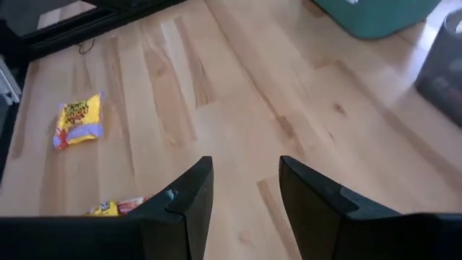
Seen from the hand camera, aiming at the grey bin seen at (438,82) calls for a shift up.
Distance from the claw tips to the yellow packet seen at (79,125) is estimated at 31 cm.
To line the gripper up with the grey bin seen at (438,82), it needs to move 21 cm right.
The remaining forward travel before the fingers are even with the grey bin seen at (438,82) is 15 cm.
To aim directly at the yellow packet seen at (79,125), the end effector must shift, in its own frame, down.
